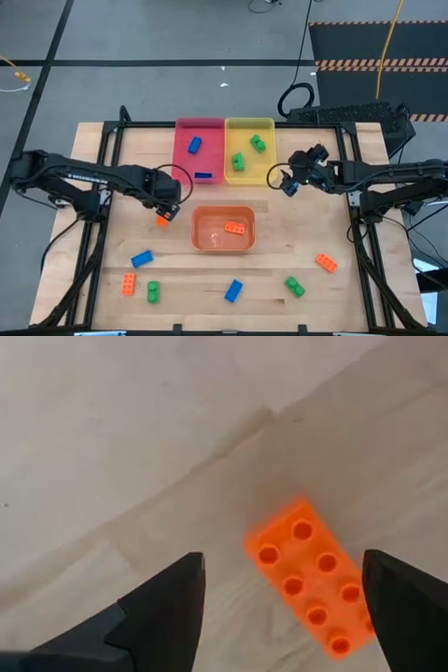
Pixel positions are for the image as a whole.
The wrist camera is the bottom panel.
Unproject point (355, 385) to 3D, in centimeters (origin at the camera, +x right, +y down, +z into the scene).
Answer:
(5.3, -4.7, 15.0)

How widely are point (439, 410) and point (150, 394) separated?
118mm

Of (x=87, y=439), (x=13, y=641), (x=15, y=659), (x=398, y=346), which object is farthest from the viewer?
(x=13, y=641)

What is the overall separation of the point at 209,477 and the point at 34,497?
7.8cm

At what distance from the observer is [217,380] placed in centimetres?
15.5

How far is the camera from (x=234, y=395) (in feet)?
0.510

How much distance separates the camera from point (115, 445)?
0.165 m

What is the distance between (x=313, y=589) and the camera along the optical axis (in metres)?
0.150

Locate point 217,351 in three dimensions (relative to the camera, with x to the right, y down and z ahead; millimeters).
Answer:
(-2, -60, 152)

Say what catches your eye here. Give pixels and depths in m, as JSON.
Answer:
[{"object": "orange block", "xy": [313, 576], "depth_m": 0.148}]

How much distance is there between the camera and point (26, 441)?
0.551 feet

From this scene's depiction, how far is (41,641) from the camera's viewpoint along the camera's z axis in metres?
0.190

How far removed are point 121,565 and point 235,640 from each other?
64mm

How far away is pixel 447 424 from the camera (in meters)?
0.150

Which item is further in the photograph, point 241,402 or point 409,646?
point 241,402

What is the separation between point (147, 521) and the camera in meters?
0.171

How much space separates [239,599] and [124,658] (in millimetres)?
123

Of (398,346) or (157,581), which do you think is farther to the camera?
(398,346)
